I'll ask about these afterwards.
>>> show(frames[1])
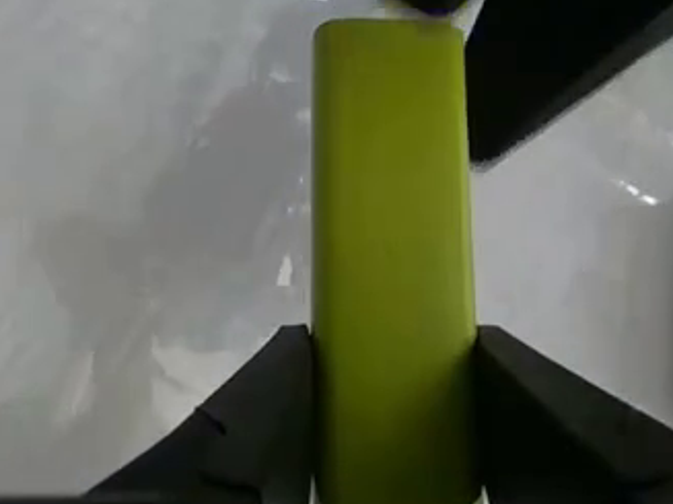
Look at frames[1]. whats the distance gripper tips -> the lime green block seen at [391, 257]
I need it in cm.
Roughly 2.0 cm
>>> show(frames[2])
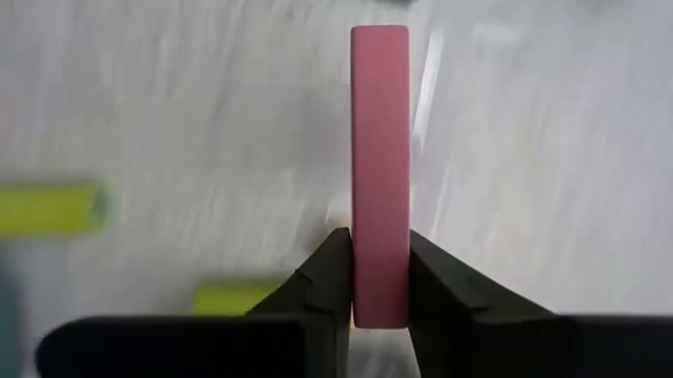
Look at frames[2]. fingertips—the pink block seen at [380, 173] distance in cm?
Roughly 3.4 cm
